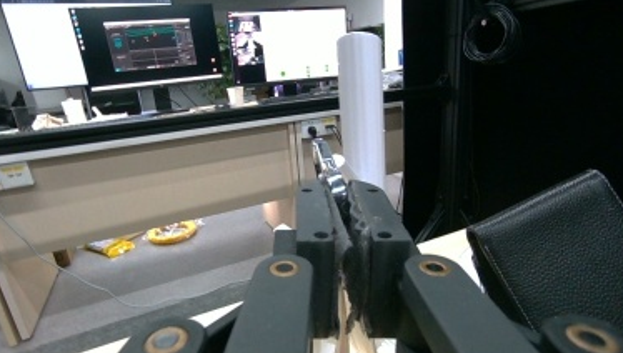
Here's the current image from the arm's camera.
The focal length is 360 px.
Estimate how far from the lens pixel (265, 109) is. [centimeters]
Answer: About 150.2 cm
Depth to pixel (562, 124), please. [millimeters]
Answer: About 1305 mm
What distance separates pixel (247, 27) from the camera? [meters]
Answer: About 1.894 m
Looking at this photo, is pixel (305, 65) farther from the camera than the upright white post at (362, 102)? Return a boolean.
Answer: True
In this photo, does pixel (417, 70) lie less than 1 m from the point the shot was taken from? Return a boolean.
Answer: False
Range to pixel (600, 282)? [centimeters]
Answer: About 23.2 cm
